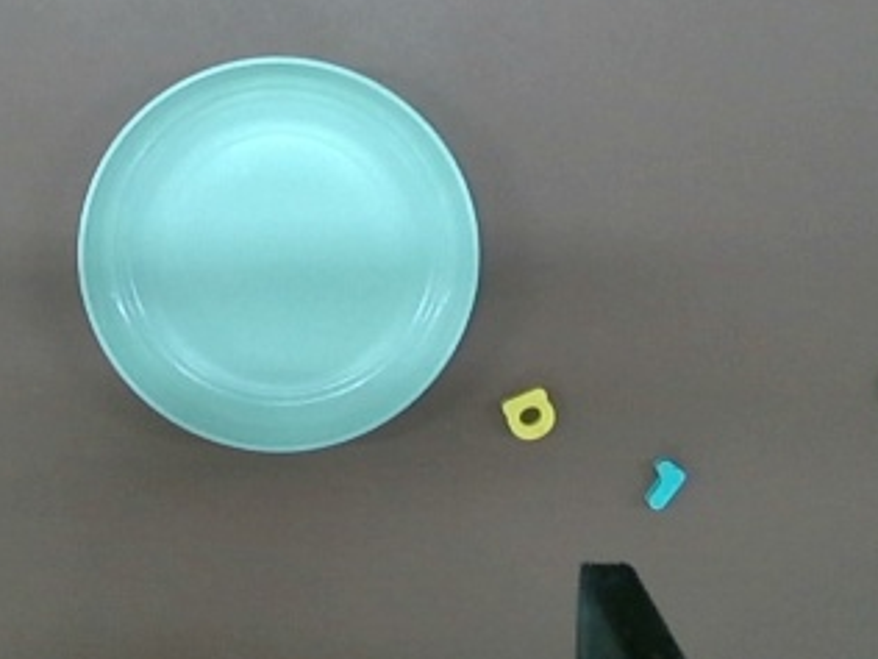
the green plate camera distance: 0.552 m
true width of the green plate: 0.197 m
